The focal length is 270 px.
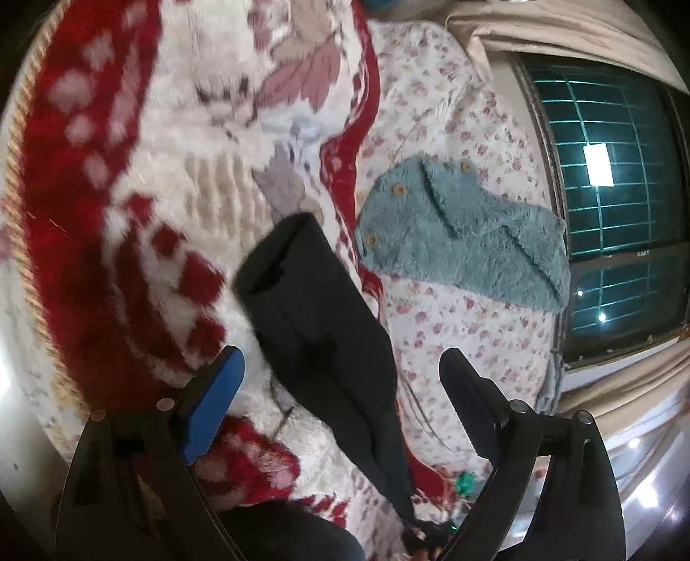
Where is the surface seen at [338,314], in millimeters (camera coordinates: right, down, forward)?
(-3, 28, 226)

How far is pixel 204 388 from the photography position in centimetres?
8.1

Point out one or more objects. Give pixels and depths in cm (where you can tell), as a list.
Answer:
- window (612, 181)
- floral sheet (453, 337): 60.9 cm
- teal fleece garment (461, 241): 53.8 cm
- black pants (319, 327): 20.3 cm

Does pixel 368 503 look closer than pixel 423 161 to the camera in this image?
Yes

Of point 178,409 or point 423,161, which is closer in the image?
point 178,409

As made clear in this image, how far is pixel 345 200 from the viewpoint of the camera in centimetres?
45.3

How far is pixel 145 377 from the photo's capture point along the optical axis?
9.9 cm

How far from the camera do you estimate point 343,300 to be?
23.7cm

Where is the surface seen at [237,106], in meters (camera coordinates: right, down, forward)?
(-0.088, -0.148, 0.176)

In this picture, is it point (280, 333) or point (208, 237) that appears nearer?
point (208, 237)

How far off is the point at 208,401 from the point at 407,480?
578 mm

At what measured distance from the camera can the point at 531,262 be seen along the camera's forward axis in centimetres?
55.2

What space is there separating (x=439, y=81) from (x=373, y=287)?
518 mm

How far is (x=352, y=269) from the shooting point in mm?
390

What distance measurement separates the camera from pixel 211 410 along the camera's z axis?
0.266 ft

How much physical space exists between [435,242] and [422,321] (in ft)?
0.59

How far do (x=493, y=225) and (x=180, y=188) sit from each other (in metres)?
0.57

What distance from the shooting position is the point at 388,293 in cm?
55.1
